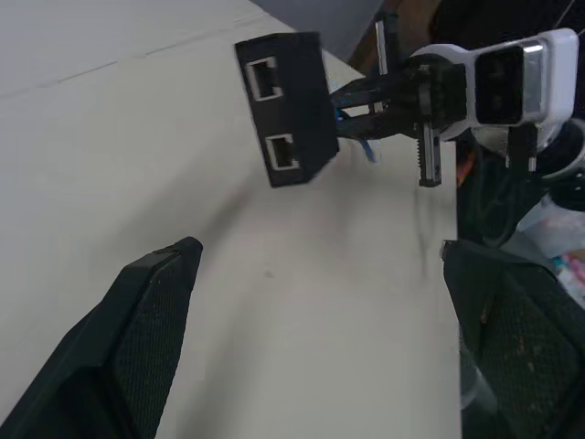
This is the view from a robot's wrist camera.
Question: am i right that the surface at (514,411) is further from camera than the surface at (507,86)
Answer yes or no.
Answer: No.

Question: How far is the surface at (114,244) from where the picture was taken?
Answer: 20.6 cm.

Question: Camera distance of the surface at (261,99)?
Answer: 15.0 cm.

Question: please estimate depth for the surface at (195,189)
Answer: 26.3 cm.

